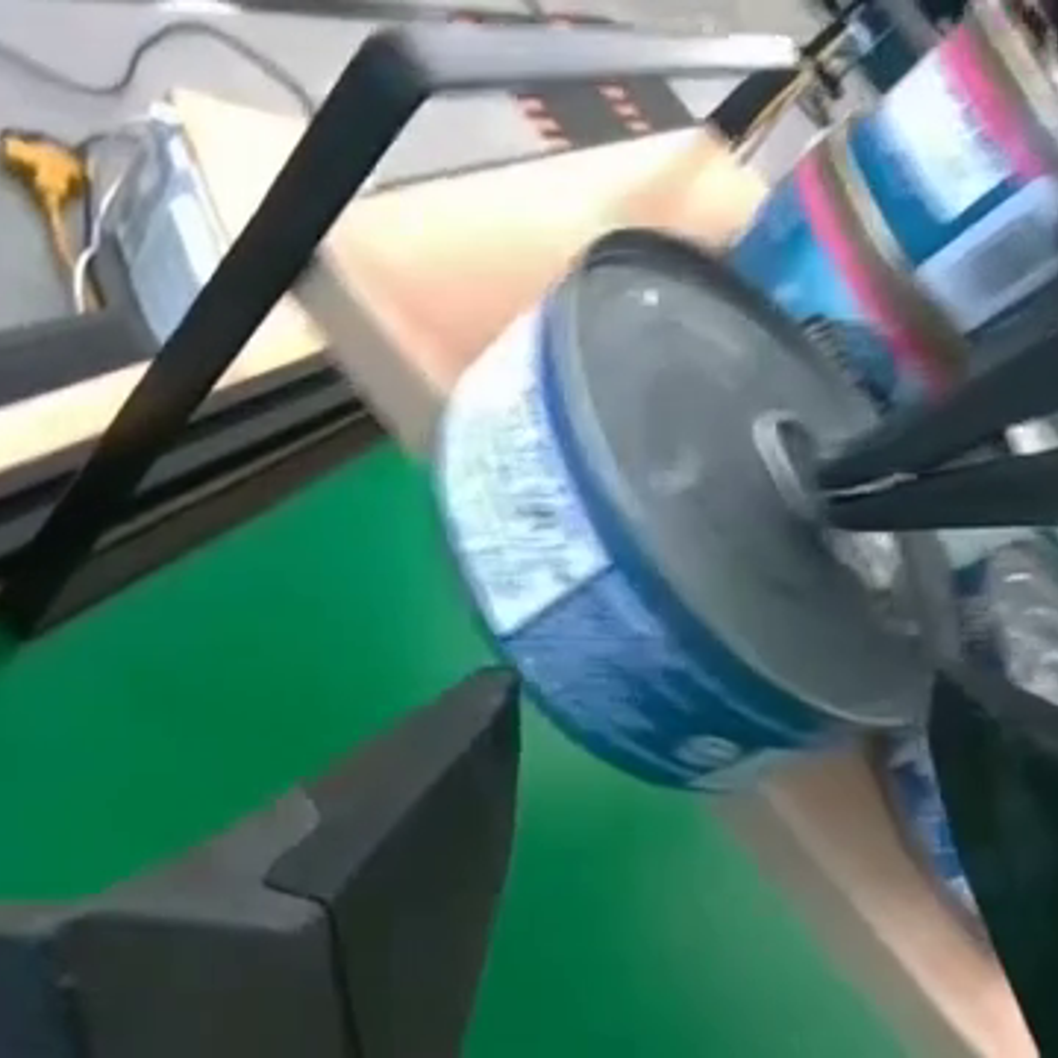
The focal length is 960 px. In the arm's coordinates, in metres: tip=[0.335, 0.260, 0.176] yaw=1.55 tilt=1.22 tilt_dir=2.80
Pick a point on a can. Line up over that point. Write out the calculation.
Can: pixel (636, 559)
Spot straight below the gripper: (166, 1042)
Offset right in the picture: about -0.011 m (measured parallel to the ground, though from here the point appears right of the landing spot)
Offset up in the picture: about 0.019 m
Picture right, in the arm's axes = (cos(yaw), sin(yaw)) = (cos(1.55), sin(1.55)) = (0.021, 1.000)
Picture up, in the arm's axes = (-sin(yaw), cos(yaw)) = (-1.000, 0.021)
Move = offset right * picture right + offset up * picture up = -0.011 * (0.021, 1.000) + 0.019 * (-1.000, 0.021) = (-0.019, -0.011) m
Target = tip + move = (0.335, 0.260) + (-0.019, -0.011) = (0.316, 0.249) m
Length of the move = sqrt((-0.019)^2 + (-0.011)^2) = 0.022 m
Lined up already (within 0.02 m)? 0.022 >= 0.02, so no
